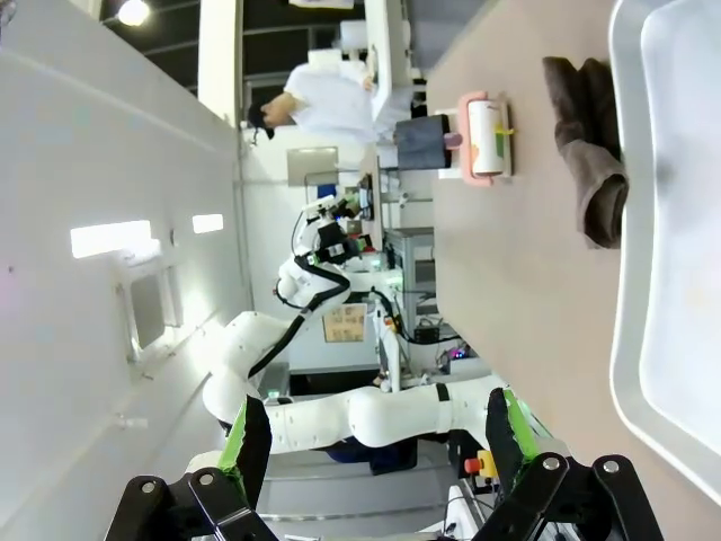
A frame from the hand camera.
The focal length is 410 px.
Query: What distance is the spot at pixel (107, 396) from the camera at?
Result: 214.6 centimeters or so.
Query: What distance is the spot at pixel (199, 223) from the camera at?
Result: 366.9 centimeters or so.
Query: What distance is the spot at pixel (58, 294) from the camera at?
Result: 182.2 centimeters or so.
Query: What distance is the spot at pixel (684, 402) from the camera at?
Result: 20.9 centimeters or so.
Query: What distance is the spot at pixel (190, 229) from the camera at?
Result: 349.1 centimeters or so.
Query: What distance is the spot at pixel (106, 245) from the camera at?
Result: 229.0 centimeters or so.
